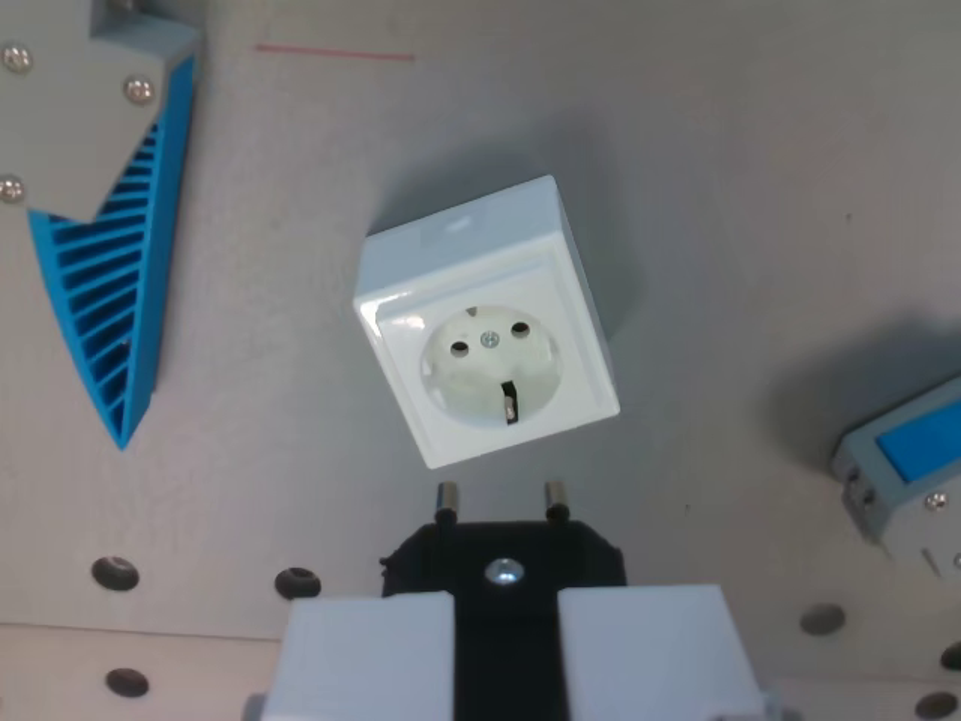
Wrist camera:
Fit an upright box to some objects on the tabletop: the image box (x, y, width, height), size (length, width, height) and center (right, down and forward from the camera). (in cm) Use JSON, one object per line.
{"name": "white power socket", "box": [354, 176, 266, 293], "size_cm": [6.1, 6.0, 5.0], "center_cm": [0.3, -1.3, 27.4]}

